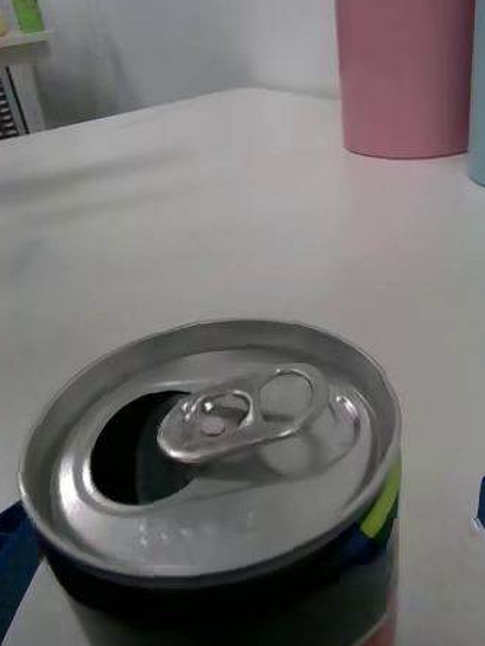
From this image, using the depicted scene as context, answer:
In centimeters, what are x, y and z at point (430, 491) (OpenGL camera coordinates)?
(6.4, -5.7, -19.0)

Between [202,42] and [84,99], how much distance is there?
3.319ft

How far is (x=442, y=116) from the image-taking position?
0.504 meters

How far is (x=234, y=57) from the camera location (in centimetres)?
102.9

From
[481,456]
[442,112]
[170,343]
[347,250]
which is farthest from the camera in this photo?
[442,112]

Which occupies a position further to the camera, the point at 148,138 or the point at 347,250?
the point at 148,138

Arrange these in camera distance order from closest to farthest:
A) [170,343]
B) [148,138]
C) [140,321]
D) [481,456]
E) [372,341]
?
[170,343] → [481,456] → [372,341] → [140,321] → [148,138]

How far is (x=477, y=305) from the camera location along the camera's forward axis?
11.41 inches

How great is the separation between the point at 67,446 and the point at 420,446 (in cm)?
15.9

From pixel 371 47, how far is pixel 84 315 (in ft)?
1.158

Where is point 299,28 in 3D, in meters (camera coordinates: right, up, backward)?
(0.084, 0.432, -0.839)

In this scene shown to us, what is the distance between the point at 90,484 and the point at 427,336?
22.5cm

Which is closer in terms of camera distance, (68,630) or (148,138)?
(68,630)

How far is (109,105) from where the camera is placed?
1761 mm

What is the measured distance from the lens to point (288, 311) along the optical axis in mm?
308

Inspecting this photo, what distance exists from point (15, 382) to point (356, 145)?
0.411 metres

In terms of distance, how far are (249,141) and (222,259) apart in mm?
333

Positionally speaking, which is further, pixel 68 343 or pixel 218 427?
pixel 68 343

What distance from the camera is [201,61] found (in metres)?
1.147

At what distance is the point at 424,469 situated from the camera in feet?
0.652

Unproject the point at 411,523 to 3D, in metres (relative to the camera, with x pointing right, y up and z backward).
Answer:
(0.054, -0.064, -0.180)

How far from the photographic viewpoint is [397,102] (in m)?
0.509

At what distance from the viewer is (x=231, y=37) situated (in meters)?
1.015
